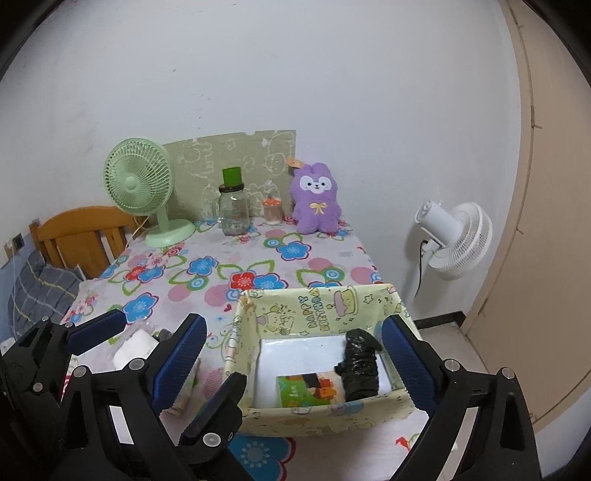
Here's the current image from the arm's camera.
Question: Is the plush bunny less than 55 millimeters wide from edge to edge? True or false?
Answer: false

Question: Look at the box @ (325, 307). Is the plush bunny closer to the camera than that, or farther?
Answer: farther

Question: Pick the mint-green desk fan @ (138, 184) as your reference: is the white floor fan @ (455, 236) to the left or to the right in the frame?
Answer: right

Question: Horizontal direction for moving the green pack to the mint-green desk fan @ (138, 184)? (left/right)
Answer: left

